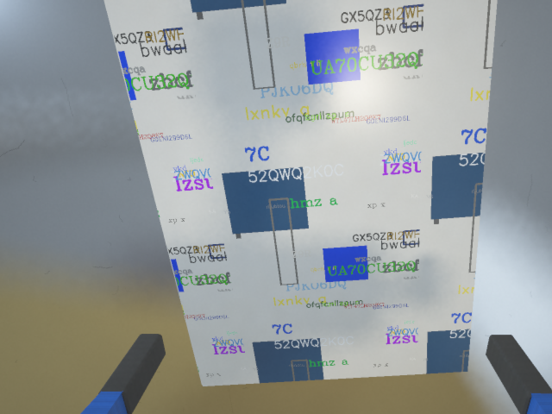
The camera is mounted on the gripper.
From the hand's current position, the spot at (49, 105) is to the left.
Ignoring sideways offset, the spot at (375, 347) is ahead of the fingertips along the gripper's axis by 7 centimeters.
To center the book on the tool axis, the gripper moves 0 centimeters left and 4 centimeters up.
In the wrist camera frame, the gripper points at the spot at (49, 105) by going up.
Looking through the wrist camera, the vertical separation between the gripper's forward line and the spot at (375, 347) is 6 centimeters down.
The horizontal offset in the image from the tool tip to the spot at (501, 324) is 11 centimeters right.
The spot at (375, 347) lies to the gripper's right.
